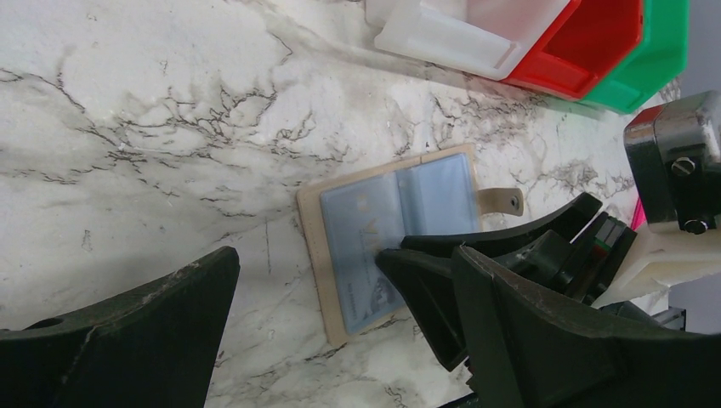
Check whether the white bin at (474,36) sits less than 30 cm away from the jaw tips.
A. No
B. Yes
B
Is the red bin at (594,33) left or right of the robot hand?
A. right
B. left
A
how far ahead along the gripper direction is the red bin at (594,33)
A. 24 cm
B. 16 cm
A
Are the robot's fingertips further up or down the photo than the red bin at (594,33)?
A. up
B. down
B
